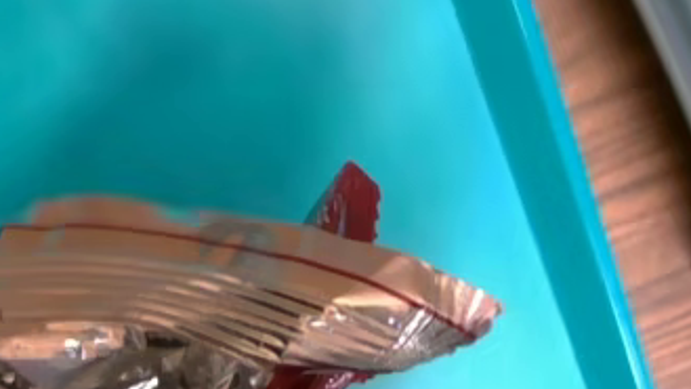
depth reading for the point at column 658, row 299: 233 mm
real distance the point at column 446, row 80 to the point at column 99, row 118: 105 mm
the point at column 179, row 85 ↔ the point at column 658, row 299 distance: 168 mm
